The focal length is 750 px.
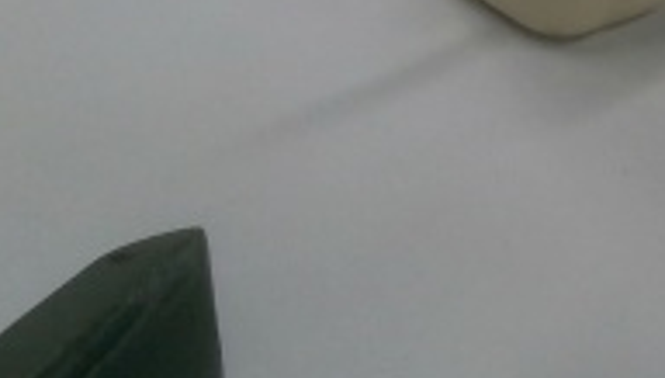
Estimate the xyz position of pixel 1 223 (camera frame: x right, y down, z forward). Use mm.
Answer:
(-78, 9, 198)

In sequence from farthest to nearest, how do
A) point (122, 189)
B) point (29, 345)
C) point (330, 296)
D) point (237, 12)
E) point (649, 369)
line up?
point (237, 12) > point (122, 189) > point (330, 296) > point (649, 369) > point (29, 345)

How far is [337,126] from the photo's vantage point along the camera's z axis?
0.225 meters

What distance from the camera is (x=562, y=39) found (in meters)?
0.262

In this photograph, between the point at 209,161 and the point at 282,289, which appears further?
the point at 209,161

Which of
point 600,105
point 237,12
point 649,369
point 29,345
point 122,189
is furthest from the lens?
point 237,12

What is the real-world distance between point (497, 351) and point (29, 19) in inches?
7.69

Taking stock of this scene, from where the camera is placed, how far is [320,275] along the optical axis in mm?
182

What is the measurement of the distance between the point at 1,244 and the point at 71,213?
1.6 cm

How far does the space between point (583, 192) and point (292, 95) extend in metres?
0.094

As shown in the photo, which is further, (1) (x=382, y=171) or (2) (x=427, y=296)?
(1) (x=382, y=171)

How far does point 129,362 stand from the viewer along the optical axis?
77mm

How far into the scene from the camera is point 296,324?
0.172 m

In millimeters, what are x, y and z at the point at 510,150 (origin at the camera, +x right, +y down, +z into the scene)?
(52, -11, 216)

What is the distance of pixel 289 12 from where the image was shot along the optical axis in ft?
0.902

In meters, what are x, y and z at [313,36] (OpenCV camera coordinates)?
(-0.005, -0.052, 0.263)

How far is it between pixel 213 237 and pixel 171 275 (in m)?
0.107

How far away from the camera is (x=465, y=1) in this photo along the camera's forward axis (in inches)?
11.09

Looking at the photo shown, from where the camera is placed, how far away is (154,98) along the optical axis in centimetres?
23.7

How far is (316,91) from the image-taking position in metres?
0.239

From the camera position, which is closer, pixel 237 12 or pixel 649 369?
pixel 649 369

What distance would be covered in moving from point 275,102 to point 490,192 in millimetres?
73

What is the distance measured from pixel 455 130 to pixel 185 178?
0.078m
